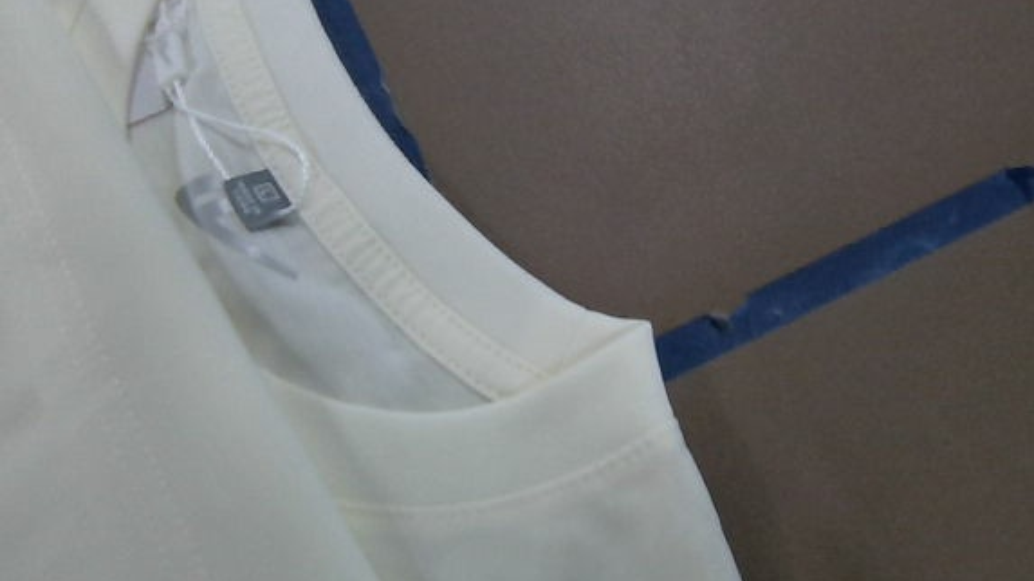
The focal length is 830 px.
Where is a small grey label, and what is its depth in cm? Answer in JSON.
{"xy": [258, 201], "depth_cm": 20.7}
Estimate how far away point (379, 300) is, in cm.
19.6
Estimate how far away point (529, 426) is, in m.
0.182
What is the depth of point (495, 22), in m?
0.218
